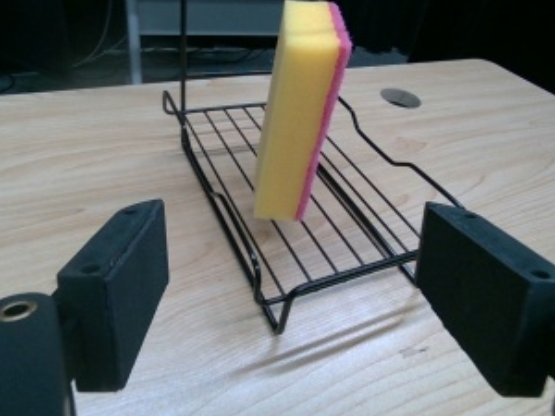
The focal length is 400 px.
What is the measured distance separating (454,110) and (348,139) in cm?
17.4

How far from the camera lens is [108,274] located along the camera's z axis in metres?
0.067

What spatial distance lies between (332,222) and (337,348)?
10.1 cm

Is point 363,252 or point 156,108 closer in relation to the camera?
point 363,252

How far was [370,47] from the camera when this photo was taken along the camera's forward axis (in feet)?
7.301

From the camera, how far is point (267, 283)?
25.6cm

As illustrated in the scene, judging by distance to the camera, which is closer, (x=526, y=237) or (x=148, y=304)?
(x=148, y=304)

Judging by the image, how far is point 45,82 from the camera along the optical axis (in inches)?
62.03

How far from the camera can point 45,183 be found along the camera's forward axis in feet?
0.935

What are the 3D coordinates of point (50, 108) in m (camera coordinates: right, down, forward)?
(-0.209, -0.092, 0.356)

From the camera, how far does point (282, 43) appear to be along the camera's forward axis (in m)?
0.197

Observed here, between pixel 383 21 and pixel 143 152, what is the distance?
2135 mm

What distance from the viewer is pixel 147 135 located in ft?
1.145

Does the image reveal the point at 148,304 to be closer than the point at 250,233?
Yes

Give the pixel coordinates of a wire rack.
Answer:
[282,304]

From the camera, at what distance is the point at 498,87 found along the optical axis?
563 millimetres

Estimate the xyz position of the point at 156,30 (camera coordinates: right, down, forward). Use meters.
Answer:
(-0.449, -0.657, 1.452)

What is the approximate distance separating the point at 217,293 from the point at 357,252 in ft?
0.347

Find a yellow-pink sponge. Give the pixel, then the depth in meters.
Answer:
[302,110], 0.199 meters
